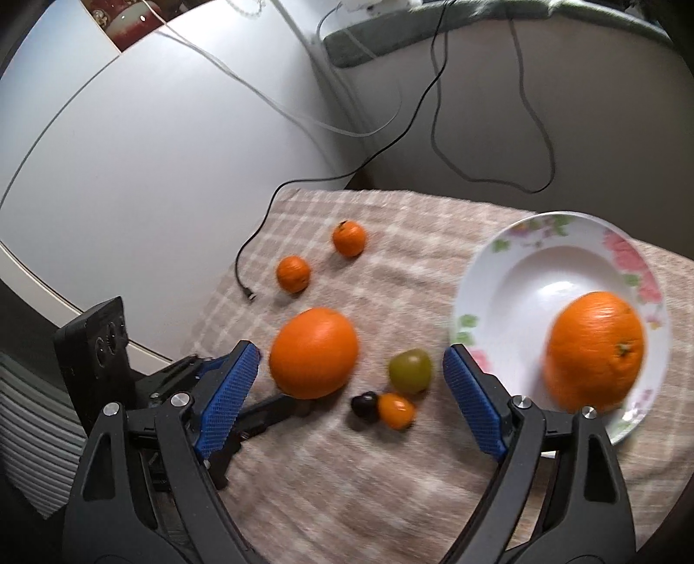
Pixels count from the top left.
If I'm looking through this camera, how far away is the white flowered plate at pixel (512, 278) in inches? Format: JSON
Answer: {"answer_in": 7}
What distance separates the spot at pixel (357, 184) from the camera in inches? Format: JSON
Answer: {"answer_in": 26}
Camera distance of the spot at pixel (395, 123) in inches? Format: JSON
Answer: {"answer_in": 20}
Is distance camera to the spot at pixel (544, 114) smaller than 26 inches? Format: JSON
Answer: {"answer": true}
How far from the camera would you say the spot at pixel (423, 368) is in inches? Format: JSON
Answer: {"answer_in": 7}
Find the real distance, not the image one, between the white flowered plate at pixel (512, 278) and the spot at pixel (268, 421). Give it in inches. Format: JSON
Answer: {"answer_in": 8}
